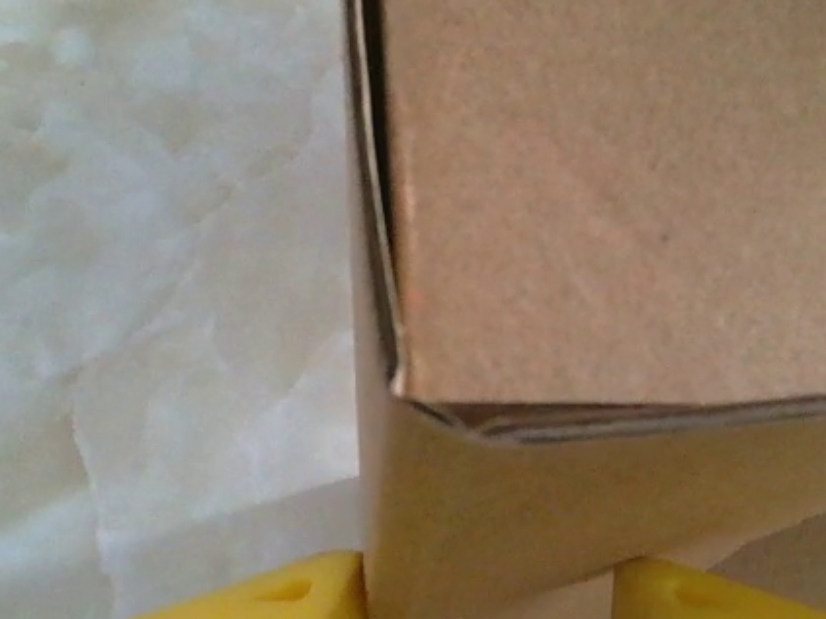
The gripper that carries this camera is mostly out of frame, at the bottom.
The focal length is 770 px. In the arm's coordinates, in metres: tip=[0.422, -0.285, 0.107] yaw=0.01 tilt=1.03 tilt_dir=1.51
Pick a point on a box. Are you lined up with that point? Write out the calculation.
Box: at (743, 170)
Spot straight below the gripper: (495, 595)
Gap right in the picture ≈ 0.014 m
Gap up in the picture ≈ 0.021 m
Picture right, in the arm's axes = (cos(yaw), sin(yaw)) = (cos(0.01), sin(0.01)) = (1.000, 0.010)
Picture up, in the arm's axes = (-sin(yaw), cos(yaw)) = (-0.010, 1.000)
Move = gap right × picture right + gap up × picture up = 0.014 × (1.000, 0.010) + 0.021 × (-0.010, 1.000) = (0.014, 0.021) m
New position = tip + move = (0.422, -0.285) + (0.014, 0.021) = (0.436, -0.264) m
Length of the move = √(0.014² + 0.021²) = 0.025 m
Lined up (within 0.02 m)? 0.025 ≥ 0.02, so no
